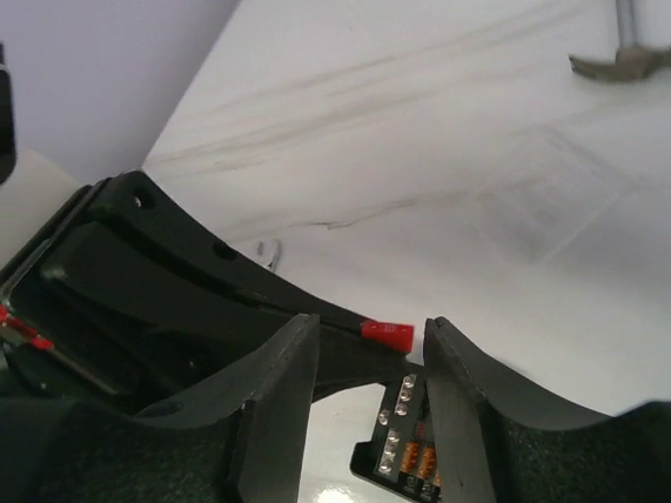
The tiny red fuse at (395,336) lies to the gripper's right.
Along the tool axis, the tiny red fuse at (395,336) sits beyond the tool tip by 0.3 inches.
